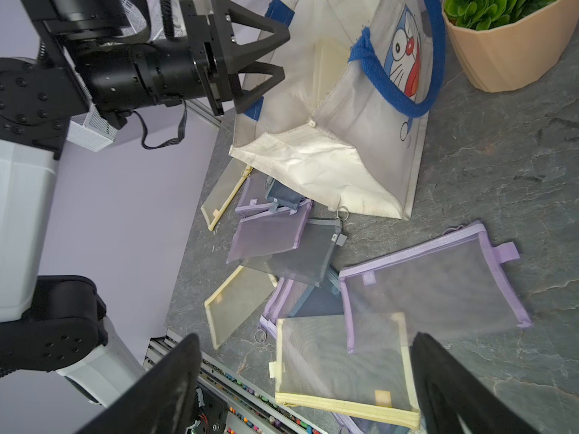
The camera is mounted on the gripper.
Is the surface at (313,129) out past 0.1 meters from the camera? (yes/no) Yes.
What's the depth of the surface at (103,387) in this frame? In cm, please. 33.2
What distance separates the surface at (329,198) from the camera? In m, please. 0.422
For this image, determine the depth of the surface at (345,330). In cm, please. 38.2
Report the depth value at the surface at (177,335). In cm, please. 71.1
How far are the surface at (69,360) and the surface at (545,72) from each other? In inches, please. 25.9
